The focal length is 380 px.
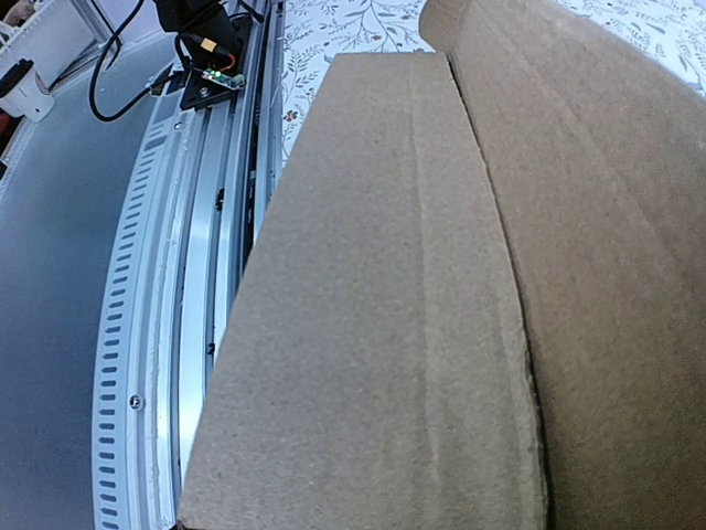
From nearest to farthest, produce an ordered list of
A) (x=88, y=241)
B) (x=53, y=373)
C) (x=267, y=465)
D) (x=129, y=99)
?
(x=267, y=465) → (x=53, y=373) → (x=88, y=241) → (x=129, y=99)

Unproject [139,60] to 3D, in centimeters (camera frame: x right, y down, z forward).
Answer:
(-34.4, -32.4, 47.4)

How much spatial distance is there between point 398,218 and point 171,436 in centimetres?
23.0

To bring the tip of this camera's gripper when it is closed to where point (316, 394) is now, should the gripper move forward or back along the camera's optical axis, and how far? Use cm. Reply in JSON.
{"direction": "back", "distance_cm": 4.4}

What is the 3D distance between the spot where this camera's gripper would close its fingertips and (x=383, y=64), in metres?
0.136

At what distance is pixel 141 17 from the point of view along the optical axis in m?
0.502

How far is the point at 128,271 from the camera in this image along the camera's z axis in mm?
279

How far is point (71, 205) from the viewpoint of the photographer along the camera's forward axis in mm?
341

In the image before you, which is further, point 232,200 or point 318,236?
point 232,200

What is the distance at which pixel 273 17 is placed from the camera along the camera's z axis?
1.428 ft

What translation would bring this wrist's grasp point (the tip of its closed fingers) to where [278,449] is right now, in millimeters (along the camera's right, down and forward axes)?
(-11, -29, -50)

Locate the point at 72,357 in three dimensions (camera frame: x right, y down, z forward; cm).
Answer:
(-24.2, 8.1, 25.4)

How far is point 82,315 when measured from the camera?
0.270m

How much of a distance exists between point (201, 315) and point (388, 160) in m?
0.209

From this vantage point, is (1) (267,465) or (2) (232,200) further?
(2) (232,200)

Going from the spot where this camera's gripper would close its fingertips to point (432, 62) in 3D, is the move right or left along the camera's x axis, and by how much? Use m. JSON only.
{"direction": "right", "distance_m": 0.030}

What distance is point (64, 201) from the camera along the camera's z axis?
0.349 meters

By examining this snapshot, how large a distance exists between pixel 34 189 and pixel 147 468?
1.405 ft

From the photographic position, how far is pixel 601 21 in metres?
0.334

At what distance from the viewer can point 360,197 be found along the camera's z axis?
0.252 feet

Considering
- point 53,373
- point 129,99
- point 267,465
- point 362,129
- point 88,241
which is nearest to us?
point 267,465

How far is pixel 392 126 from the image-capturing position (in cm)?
9.7

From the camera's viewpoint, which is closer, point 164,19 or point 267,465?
point 267,465

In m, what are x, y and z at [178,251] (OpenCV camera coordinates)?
(-0.141, -0.009, 0.279)

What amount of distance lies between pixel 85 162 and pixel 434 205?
1.547 ft

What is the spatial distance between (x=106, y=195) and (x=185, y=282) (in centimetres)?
17.1

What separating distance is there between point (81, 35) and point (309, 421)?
930 mm
